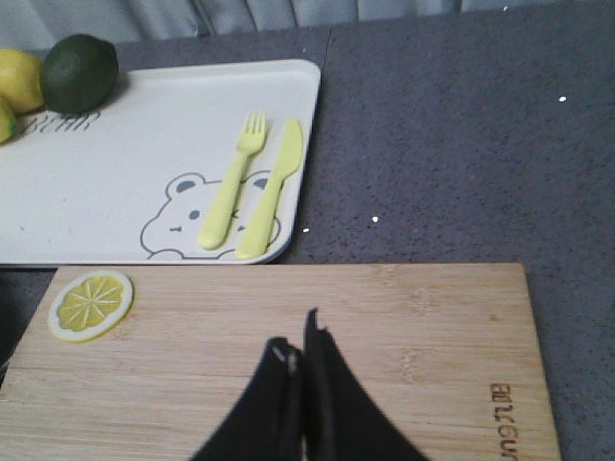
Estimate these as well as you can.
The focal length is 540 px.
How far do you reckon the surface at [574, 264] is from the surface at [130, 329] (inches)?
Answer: Approximately 11.6 inches.
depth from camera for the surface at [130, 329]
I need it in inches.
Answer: The depth is 13.9 inches.
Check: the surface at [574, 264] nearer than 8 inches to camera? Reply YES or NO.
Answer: NO.
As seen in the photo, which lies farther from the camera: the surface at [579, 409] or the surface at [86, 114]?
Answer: The surface at [86, 114], it's more distant.
